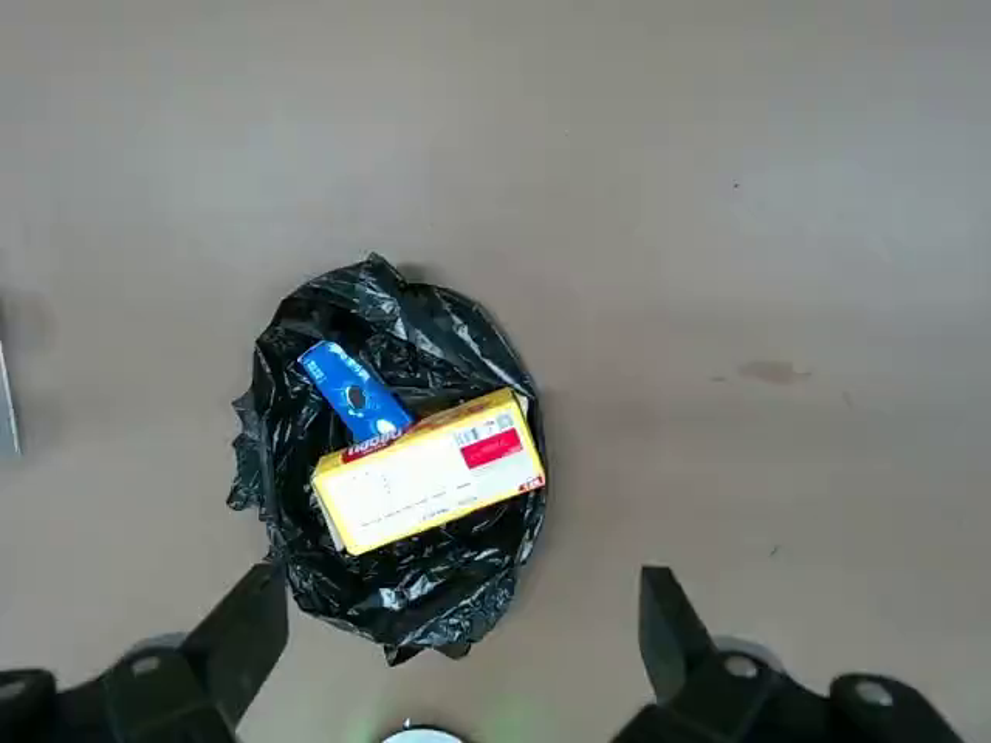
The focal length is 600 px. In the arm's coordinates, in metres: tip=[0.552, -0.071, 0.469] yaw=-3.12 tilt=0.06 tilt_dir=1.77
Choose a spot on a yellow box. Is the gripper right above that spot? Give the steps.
Yellow box: at (431, 472)
Going straight down, the gripper lands at: (492, 346)
Offset right in the picture ≈ -0.055 m
Offset up in the picture ≈ -0.111 m
Picture right, in the arm's axes = (cos(yaw), sin(yaw)) = (cos(-3.12), sin(-3.12)) = (-1.000, -0.022)
Picture up, in the arm's axes = (-sin(yaw), cos(yaw)) = (0.022, -1.000)
Move = offset right * picture right + offset up * picture up = -0.055 * (-1.000, -0.022) + (-0.111) * (0.022, -1.000) = (0.053, 0.112) m
Target = tip + move = (0.552, -0.071) + (0.053, 0.112) = (0.605, 0.041) m
Length of the move = sqrt(0.053^2 + 0.112^2) = 0.124 m
Lined up (within 0.02 m)? 0.124 >= 0.02, so no
